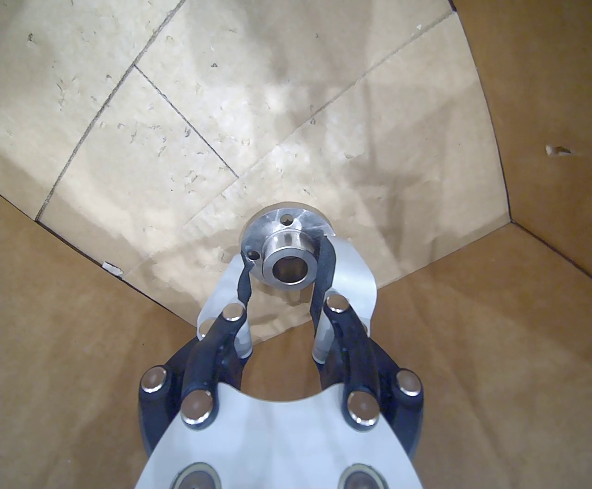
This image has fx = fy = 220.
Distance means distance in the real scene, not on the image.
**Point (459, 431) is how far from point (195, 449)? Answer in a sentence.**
The real-world distance between point (195, 449) and point (459, 431) is approximately 103 mm.

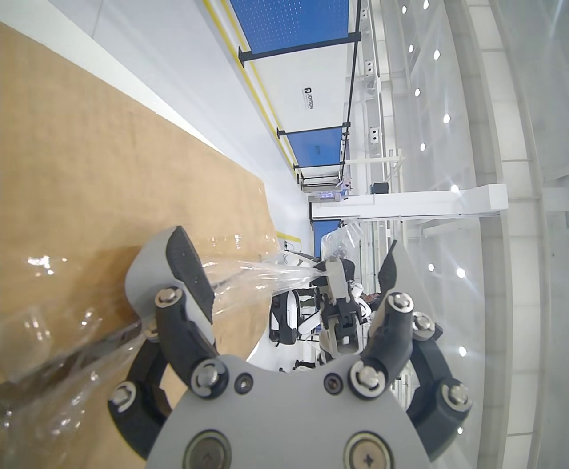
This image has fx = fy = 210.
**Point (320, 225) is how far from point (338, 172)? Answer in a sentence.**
The real-world distance between point (338, 172) and point (320, 225) is approximately 2194 mm.

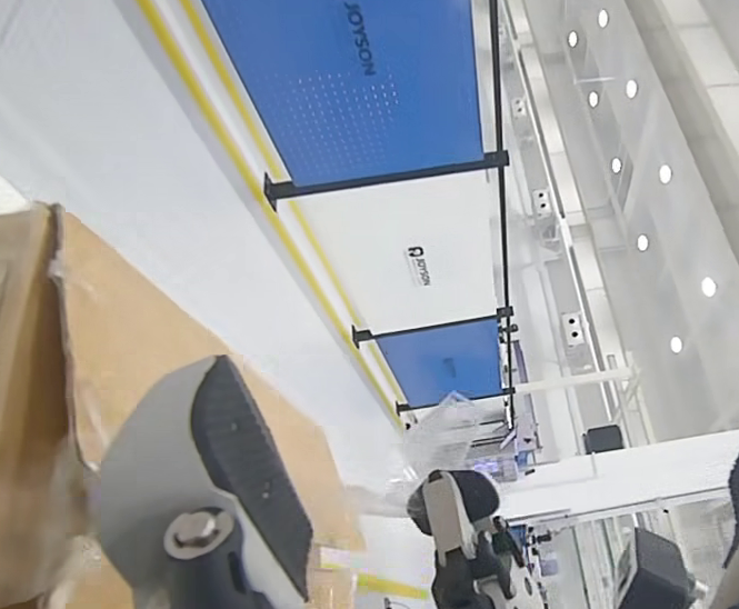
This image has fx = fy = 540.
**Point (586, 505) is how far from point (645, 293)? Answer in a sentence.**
The real-world distance between point (645, 293) and point (586, 505) is approximately 3726 mm.

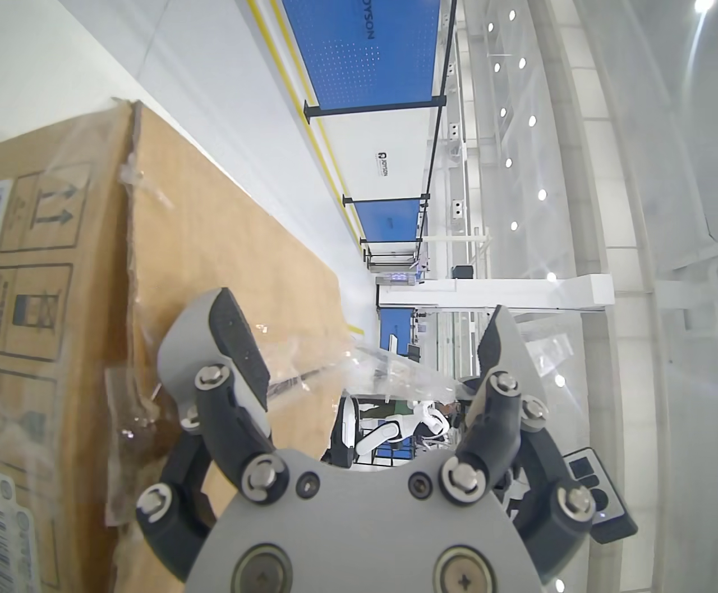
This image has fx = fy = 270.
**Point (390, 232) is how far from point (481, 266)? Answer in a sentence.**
The real-world distance between point (481, 266) and point (390, 232) is approximately 4181 mm.

